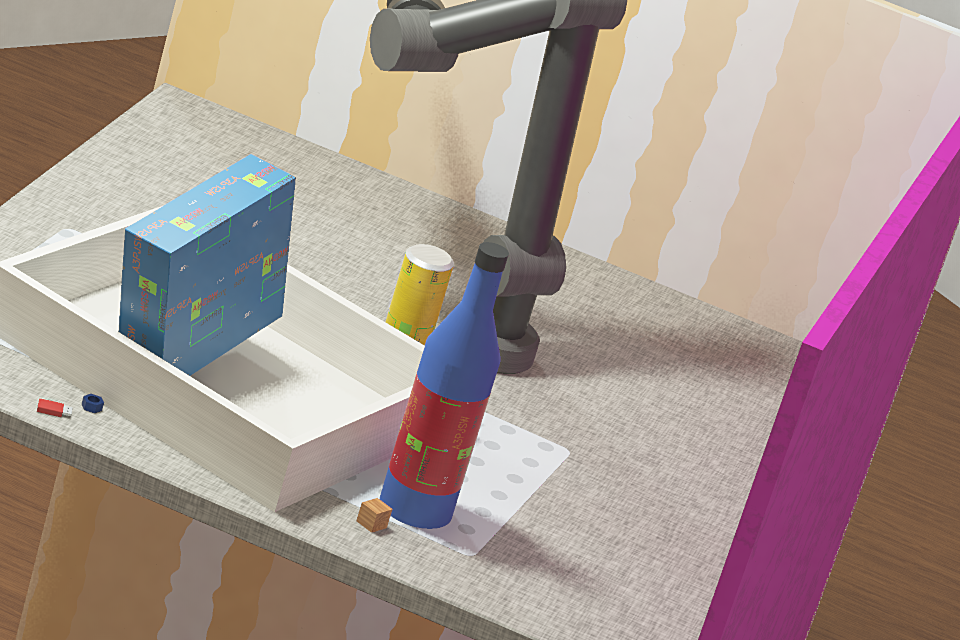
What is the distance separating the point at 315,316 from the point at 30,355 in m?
0.32

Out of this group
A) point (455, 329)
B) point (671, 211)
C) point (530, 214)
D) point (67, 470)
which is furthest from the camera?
point (67, 470)

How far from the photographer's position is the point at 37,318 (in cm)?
382.4

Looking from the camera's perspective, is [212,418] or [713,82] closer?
[212,418]

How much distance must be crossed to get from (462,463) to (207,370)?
33.4 cm

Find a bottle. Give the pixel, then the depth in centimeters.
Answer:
[447, 403], 368.6 centimeters

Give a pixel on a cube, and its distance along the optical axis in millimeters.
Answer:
[374, 515], 3712 millimeters

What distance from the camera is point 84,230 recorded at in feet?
13.52

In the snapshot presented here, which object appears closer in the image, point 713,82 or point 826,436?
point 826,436

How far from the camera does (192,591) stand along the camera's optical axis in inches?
187.50

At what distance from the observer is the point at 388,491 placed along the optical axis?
12.320ft

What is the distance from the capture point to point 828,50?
4.21 meters

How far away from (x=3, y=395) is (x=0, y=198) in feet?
8.07

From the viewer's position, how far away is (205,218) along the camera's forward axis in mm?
3767

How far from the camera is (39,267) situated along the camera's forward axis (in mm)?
3887

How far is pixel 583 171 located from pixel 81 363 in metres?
0.80

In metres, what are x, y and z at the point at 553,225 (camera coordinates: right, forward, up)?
(0.079, 4.042, 0.102)

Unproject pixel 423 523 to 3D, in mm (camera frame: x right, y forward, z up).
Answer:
(-56, 3750, -203)

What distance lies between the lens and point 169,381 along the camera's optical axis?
12.275ft
